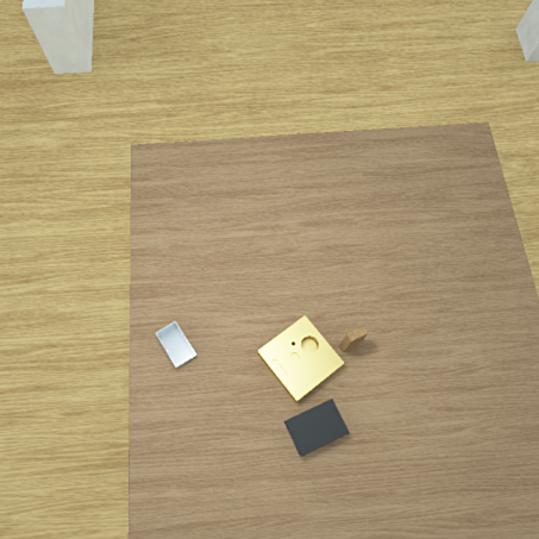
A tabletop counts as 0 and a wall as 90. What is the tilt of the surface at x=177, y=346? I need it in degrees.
0 deg.

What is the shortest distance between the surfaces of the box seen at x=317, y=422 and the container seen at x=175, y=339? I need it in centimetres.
19.2 centimetres.

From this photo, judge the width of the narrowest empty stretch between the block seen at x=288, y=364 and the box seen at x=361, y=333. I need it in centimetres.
1.6 centimetres.

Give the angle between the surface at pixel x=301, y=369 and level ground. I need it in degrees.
0 deg.

